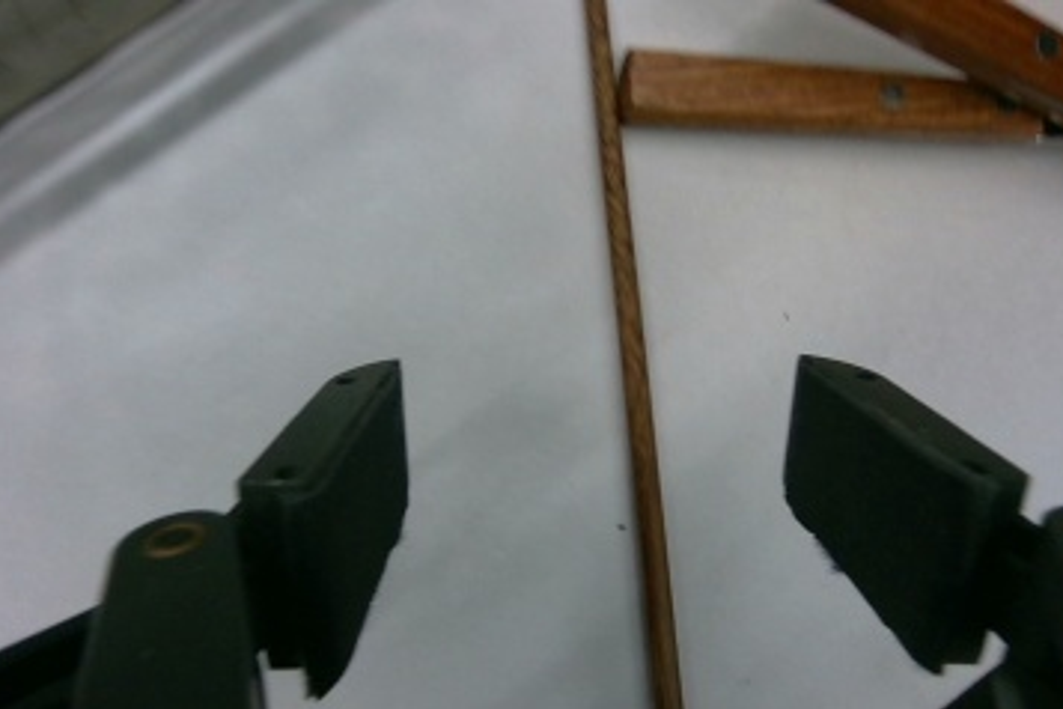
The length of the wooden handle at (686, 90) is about 0.091 m.
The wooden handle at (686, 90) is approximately 0.013 m in width.
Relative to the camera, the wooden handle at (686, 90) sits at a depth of 0.145 m.
